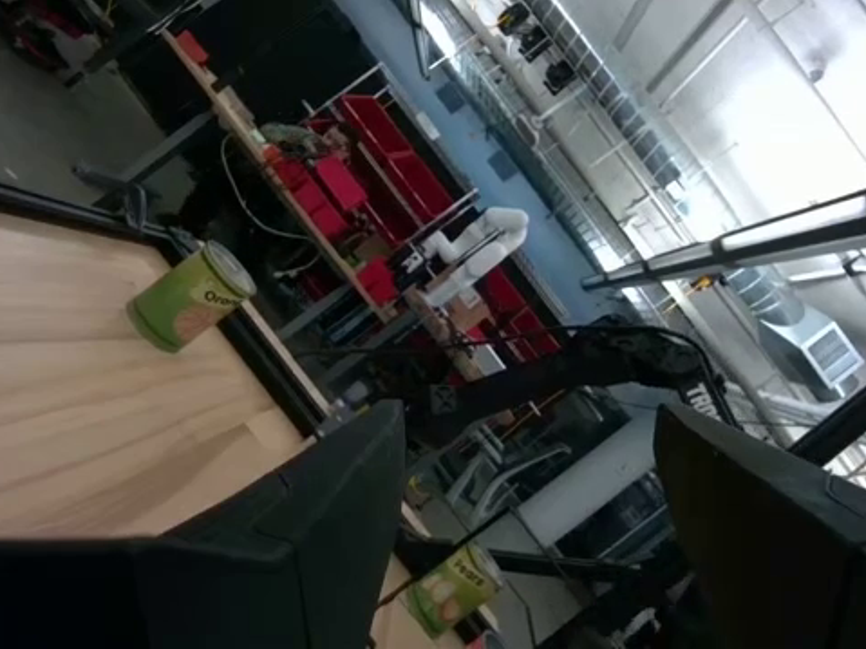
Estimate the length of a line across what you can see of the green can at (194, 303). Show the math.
Actual span ≈ 6.3 cm
Edge pixels: (170, 272), (210, 325)
Apparent span = √((210 - 170)² + (325 - 272)²) = 66 px
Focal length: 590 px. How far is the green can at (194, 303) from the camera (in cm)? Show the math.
Distance = focal length × actual span / apparent span = 590 × 6.3 / 66 = 56.3 cm
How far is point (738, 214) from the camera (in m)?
3.864
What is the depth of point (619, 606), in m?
0.770
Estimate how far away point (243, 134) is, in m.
3.059
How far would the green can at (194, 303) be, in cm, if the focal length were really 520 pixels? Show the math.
Distance = focal length × actual span / apparent span = 520 × 6.3 / 66 = 49.6 cm
